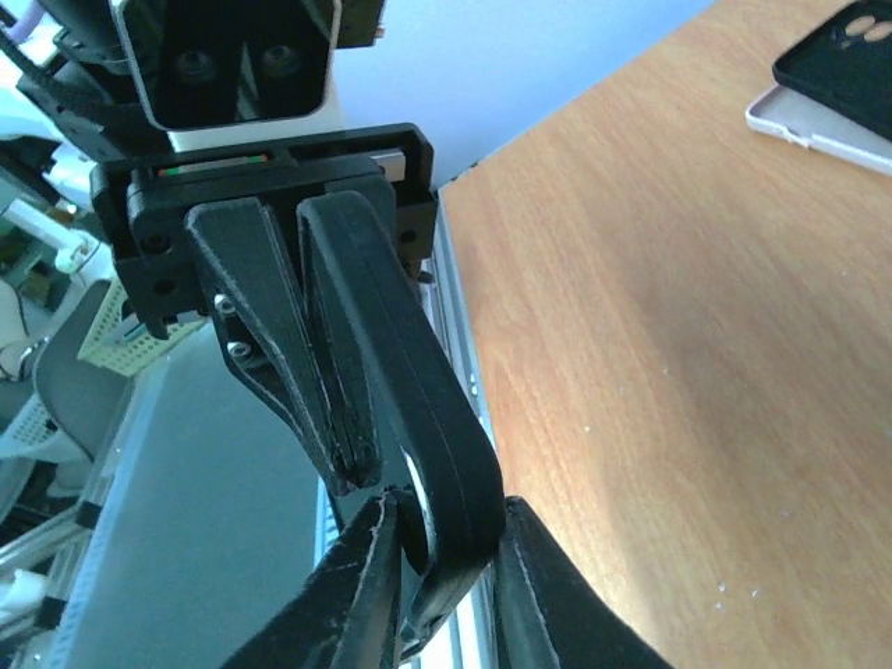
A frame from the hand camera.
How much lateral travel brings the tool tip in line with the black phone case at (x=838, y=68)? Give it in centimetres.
right: 27 centimeters

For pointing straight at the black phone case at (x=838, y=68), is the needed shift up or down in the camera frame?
up

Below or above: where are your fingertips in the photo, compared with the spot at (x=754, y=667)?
above

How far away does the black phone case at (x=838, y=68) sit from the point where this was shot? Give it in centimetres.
approximately 37 centimeters

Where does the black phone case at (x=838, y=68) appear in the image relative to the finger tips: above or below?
above

